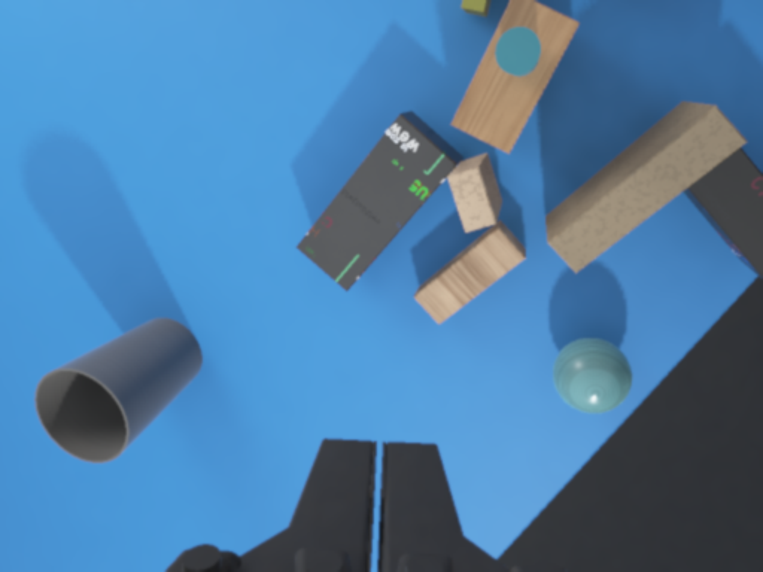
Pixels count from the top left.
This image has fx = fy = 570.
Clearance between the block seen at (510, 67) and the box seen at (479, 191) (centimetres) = 1.0
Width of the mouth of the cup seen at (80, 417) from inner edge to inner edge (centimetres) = 6.1
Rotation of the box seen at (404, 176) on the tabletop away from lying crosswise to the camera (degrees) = 51
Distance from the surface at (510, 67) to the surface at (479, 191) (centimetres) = 7.8
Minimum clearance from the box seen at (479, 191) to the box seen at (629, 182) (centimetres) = 2.6
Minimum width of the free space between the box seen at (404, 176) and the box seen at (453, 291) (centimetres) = 3.2
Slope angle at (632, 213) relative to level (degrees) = 0
